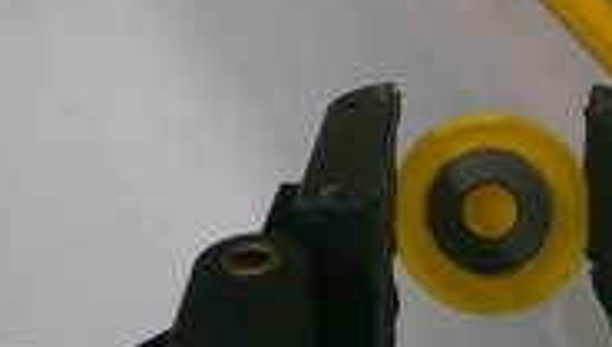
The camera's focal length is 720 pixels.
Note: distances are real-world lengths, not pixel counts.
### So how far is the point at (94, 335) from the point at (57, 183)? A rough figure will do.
5 centimeters

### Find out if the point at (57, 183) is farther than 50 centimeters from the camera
No

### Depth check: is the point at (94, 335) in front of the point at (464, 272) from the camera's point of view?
No

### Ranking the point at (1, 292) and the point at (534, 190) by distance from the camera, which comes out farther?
The point at (1, 292)

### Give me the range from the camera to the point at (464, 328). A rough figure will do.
22 centimeters

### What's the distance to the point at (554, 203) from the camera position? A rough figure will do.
9 centimeters

